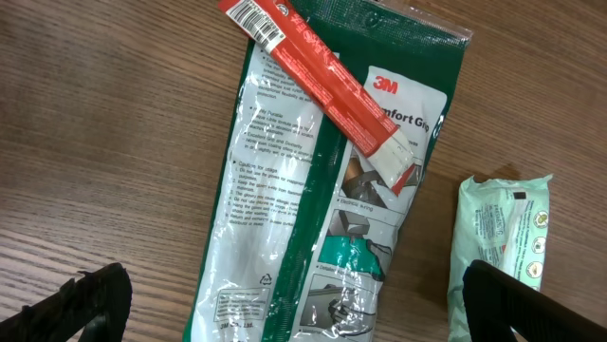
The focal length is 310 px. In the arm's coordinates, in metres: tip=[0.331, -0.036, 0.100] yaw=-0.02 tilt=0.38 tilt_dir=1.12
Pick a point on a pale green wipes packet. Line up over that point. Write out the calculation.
Pale green wipes packet: at (500, 233)
Spot straight below the gripper: (276, 207)
Error right in the picture ~ 0.149 m
Error up in the picture ~ -0.019 m
Picture right, in the arm's axes = (cos(yaw), sin(yaw)) = (cos(-0.02), sin(-0.02)) = (1.000, -0.020)
Picture up, in the arm's axes = (-sin(yaw), cos(yaw)) = (0.020, 1.000)
Move = error right * picture right + error up * picture up = 0.149 * (1.000, -0.020) + (-0.019) * (0.020, 1.000) = (0.149, -0.022) m
Target = tip + move = (0.331, -0.036) + (0.149, -0.022) = (0.480, -0.058) m
Distance to move = sqrt(0.149**2 + (-0.022)**2) = 0.151 m
Lined up to begin with (within 0.02 m)? 0.151 >= 0.02, so no
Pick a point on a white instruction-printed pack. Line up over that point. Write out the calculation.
White instruction-printed pack: at (310, 213)
Spot straight below the gripper: (276, 207)
Error right in the picture ~ 0.022 m
Error up in the picture ~ -0.005 m
Picture right, in the arm's axes = (cos(yaw), sin(yaw)) = (cos(-0.02), sin(-0.02)) = (1.000, -0.020)
Picture up, in the arm's axes = (-sin(yaw), cos(yaw)) = (0.020, 1.000)
Move = error right * picture right + error up * picture up = 0.022 * (1.000, -0.020) + (-0.005) * (0.020, 1.000) = (0.022, -0.005) m
Target = tip + move = (0.331, -0.036) + (0.022, -0.005) = (0.353, -0.041) m
Distance to move = sqrt(0.022**2 + (-0.005)**2) = 0.023 m
Lined up to begin with (within 0.02 m)? 0.023 >= 0.02, so no
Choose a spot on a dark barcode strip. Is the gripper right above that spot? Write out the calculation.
Dark barcode strip: at (248, 14)
Spot straight below the gripper: (276, 207)
Error right in the picture ~ -0.016 m
Error up in the picture ~ 0.111 m
Picture right, in the arm's axes = (cos(yaw), sin(yaw)) = (cos(-0.02), sin(-0.02)) = (1.000, -0.020)
Picture up, in the arm's axes = (-sin(yaw), cos(yaw)) = (0.020, 1.000)
Move = error right * picture right + error up * picture up = -0.016 * (1.000, -0.020) + 0.111 * (0.020, 1.000) = (-0.014, 0.111) m
Target = tip + move = (0.331, -0.036) + (-0.014, 0.111) = (0.317, 0.075) m
Distance to move = sqrt((-0.014)**2 + 0.111**2) = 0.112 m
Lined up (within 0.02 m)? 0.112 >= 0.02, so no
